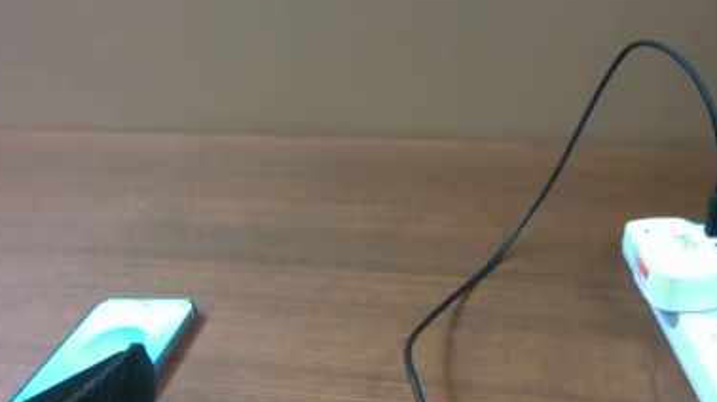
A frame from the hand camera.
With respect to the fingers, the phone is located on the left.
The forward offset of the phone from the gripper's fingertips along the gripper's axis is 234mm.
